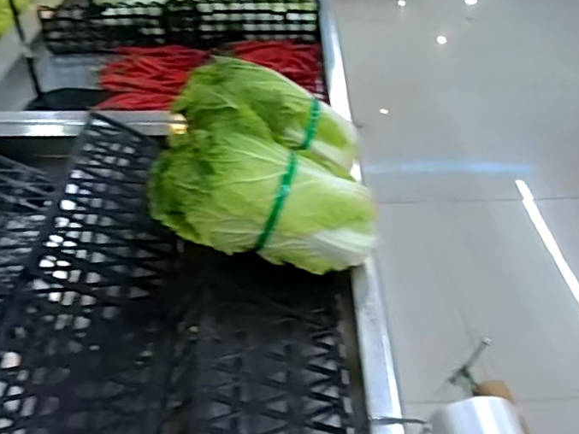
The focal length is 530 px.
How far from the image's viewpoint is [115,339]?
2.404 ft

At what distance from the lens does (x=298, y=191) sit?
2.213 feet

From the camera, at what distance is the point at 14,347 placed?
709 millimetres

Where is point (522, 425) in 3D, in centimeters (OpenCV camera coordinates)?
(27.7, 24.9, 65.9)

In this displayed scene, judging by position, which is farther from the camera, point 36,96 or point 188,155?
point 36,96

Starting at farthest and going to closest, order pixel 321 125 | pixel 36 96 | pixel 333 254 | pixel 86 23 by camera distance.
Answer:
pixel 86 23
pixel 36 96
pixel 321 125
pixel 333 254

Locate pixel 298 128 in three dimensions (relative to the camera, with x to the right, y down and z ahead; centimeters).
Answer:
(1.3, -13.3, 79.5)

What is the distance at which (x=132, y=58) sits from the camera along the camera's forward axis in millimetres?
1291

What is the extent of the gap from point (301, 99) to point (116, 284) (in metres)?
0.392

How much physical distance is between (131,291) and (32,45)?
90.7 cm

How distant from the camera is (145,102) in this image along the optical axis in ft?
3.800

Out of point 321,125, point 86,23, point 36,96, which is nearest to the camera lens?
point 321,125

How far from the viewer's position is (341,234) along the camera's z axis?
0.702m

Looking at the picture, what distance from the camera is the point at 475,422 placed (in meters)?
0.650

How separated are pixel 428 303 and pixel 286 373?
1156 mm

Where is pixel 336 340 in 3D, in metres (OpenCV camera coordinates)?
(0.064, 0.170, 0.748)

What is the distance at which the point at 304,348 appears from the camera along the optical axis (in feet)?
2.402

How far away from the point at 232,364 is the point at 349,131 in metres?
0.412

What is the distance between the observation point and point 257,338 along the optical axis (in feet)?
2.383

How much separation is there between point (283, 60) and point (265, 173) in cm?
66.0

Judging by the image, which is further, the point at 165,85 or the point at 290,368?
the point at 165,85

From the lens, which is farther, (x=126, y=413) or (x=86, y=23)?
(x=86, y=23)

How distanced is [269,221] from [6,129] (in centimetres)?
65.8
